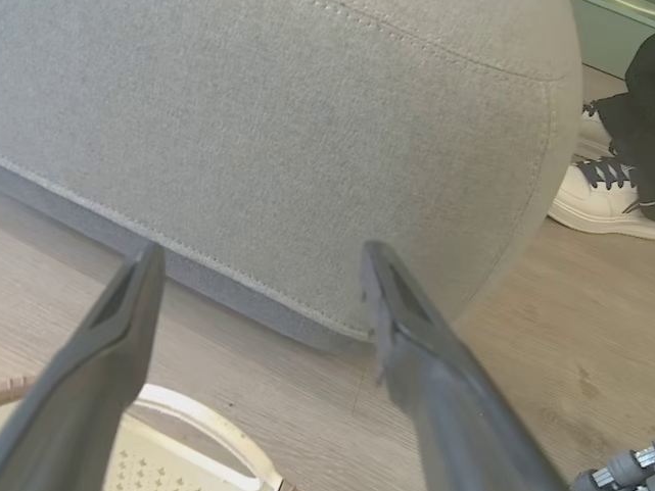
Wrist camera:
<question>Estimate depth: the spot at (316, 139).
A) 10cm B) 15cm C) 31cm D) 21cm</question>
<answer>C</answer>
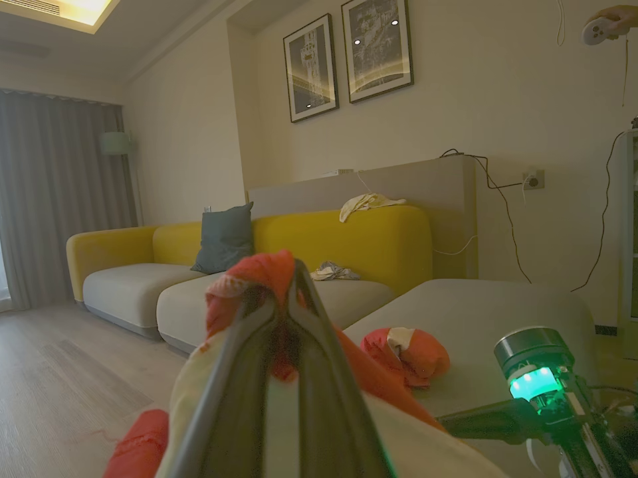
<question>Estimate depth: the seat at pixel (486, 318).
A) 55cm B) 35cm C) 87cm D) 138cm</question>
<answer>C</answer>
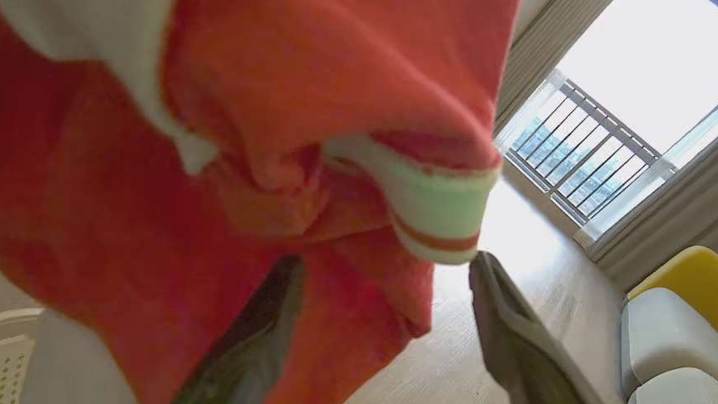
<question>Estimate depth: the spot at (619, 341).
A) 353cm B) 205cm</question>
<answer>B</answer>
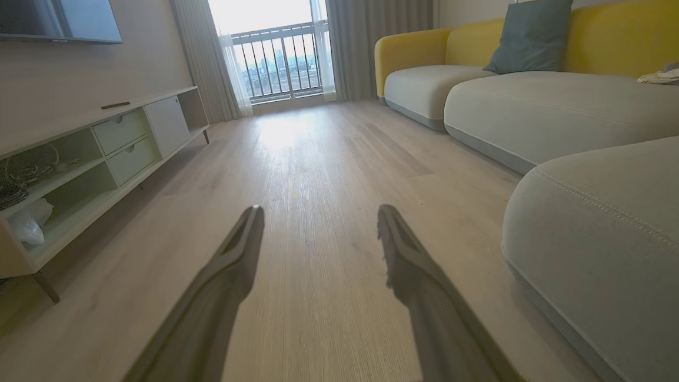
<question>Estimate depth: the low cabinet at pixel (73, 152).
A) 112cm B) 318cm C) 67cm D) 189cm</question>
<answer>A</answer>
